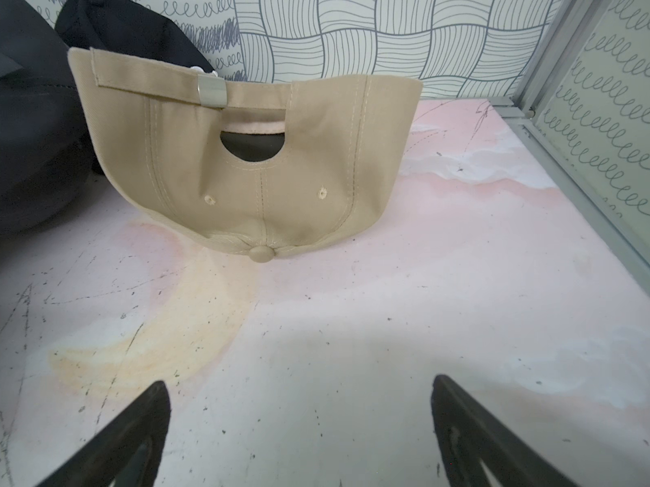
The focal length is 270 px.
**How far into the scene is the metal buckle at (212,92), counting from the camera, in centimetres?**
Around 18.8 centimetres.

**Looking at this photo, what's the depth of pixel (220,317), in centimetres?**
Around 18.2 centimetres.

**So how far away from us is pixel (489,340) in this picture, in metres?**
Around 0.186 metres.

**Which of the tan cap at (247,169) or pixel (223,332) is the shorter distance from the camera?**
Pixel (223,332).

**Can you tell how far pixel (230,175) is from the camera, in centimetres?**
Around 22.3 centimetres.

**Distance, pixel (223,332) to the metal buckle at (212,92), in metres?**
Around 0.158 metres.

